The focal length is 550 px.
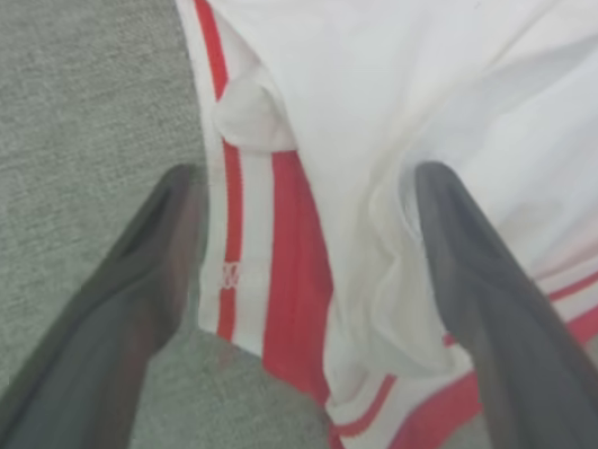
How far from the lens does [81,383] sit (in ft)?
0.24

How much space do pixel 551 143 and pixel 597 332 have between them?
0.06m

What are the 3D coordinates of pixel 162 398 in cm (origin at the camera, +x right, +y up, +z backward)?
(-3.1, -3.9, -13.7)

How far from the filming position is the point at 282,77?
119 mm

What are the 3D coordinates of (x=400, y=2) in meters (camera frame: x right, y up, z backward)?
(0.024, 0.052, -0.125)

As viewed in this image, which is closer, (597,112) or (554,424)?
(554,424)

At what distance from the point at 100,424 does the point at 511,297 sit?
2.16 inches

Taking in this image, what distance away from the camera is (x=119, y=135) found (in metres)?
0.13

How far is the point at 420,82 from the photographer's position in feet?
0.40

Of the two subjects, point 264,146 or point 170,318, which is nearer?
point 170,318

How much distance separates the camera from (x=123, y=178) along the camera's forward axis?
0.13 metres

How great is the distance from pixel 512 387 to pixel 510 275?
0.01m

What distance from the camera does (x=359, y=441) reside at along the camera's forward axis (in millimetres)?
138

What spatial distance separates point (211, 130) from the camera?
13.2 cm

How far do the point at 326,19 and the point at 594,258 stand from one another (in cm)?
9.0

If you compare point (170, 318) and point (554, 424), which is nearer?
point (554, 424)

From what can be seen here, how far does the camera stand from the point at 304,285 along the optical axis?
131mm

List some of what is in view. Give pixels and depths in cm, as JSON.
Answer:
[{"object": "rumpled white sleeve", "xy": [512, 45], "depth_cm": 12.3}]
